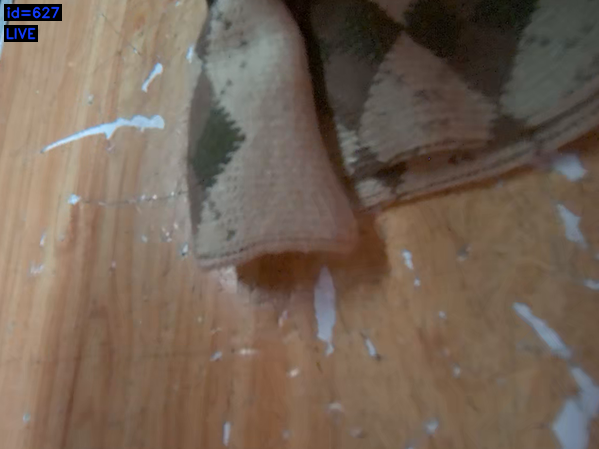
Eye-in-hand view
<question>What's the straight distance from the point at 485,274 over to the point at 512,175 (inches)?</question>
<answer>Roughly 0.8 inches in a straight line.</answer>
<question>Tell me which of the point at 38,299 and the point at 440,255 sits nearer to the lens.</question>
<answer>Closer: the point at 440,255</answer>
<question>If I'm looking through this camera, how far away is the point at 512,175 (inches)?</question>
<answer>3.1 inches.</answer>
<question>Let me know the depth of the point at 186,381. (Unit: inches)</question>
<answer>It's 3.4 inches away.</answer>
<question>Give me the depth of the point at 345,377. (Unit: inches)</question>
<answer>Approximately 3.1 inches.</answer>
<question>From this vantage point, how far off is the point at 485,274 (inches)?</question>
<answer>It's roughly 3.0 inches from the lens.</answer>
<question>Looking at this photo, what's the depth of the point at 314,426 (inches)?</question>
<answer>About 3.0 inches from the camera.</answer>
